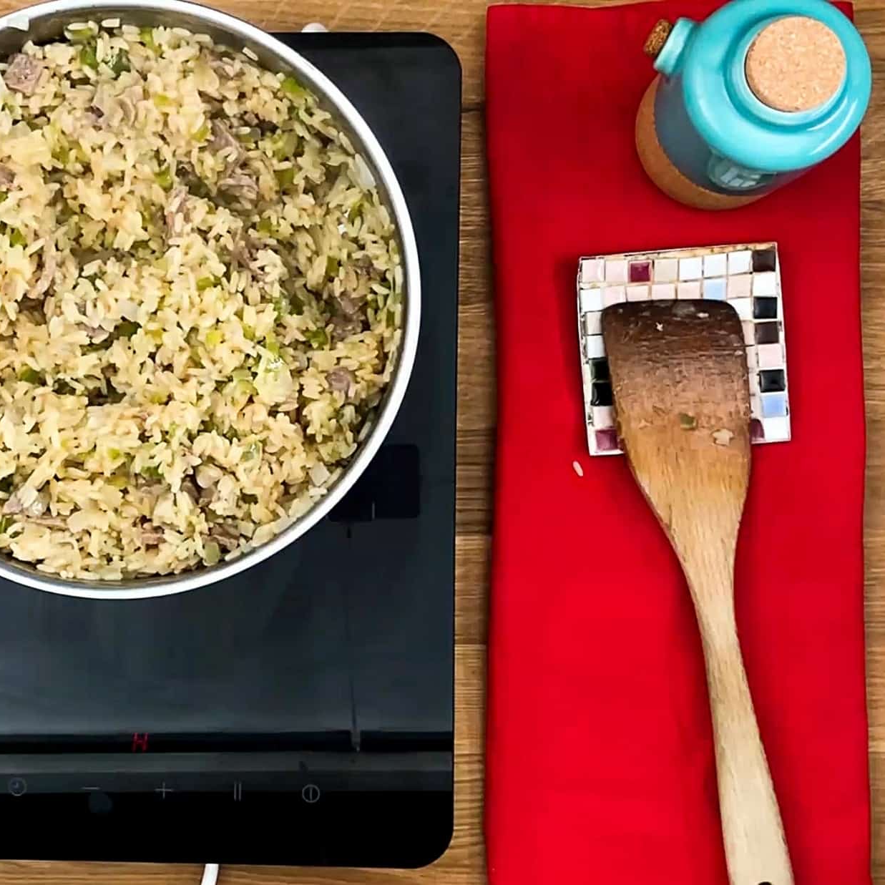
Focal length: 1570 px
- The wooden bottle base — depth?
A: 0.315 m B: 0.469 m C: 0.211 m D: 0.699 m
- D
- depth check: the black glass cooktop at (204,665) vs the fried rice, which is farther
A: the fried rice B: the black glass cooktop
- B
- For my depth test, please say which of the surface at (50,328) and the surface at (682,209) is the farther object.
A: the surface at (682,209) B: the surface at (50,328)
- A
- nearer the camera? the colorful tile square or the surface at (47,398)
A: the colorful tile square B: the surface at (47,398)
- B
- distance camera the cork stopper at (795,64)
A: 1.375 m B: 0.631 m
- B
